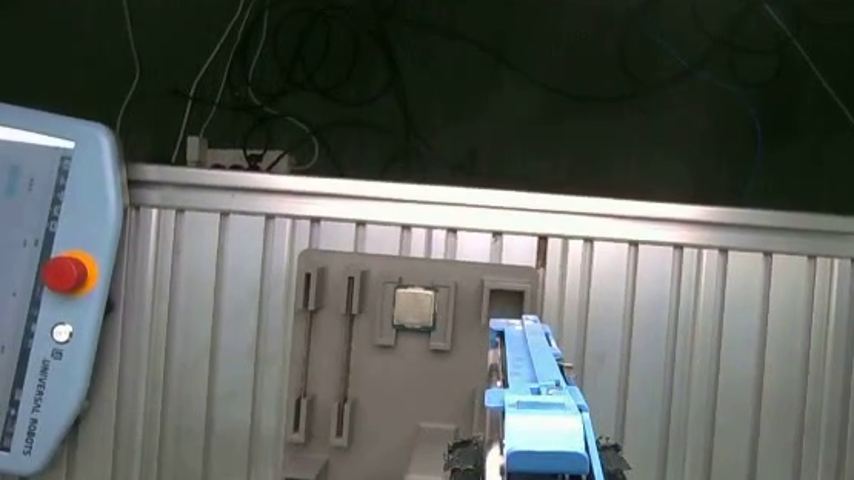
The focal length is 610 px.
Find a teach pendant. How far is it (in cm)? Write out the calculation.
Position in the image: (37, 305)
Opposite edges: (62, 116), (62, 439)
Apparent span = 439 - 116 = 323 px
Actual span ≈ 26.5 cm
Depth = focal length × actual span / apparent span = 610 × 26.5 / 323 = 50.0 cm
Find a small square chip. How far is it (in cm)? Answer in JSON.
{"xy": [411, 308], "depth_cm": 51.1}
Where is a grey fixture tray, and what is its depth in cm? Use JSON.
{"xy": [360, 390], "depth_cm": 52.1}
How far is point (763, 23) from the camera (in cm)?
135.8
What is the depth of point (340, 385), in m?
0.514
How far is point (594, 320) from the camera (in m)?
0.533
